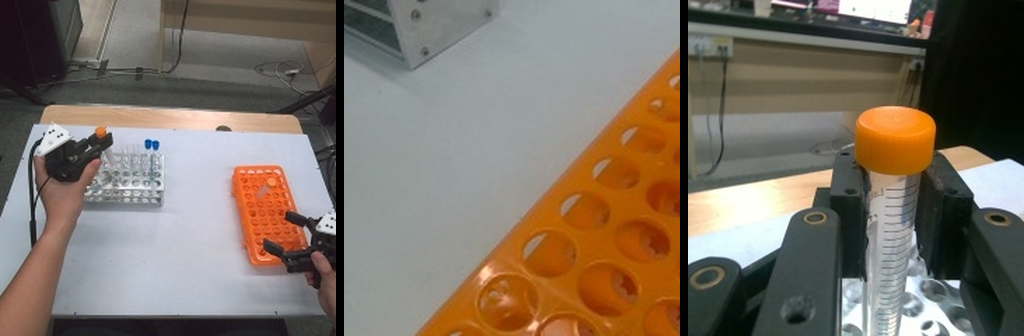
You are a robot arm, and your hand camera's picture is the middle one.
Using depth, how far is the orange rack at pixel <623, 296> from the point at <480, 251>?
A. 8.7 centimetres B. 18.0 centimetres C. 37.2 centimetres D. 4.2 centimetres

A. 8.7 centimetres

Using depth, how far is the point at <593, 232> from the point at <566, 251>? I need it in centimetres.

1.1 centimetres

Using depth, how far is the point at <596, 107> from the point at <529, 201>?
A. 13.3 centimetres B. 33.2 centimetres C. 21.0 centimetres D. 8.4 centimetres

D. 8.4 centimetres

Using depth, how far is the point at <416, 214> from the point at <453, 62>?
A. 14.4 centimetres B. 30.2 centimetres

A. 14.4 centimetres

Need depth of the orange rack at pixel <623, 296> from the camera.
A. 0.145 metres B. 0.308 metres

A. 0.145 metres

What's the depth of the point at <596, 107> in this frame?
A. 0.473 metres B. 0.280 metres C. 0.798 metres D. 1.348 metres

B. 0.280 metres

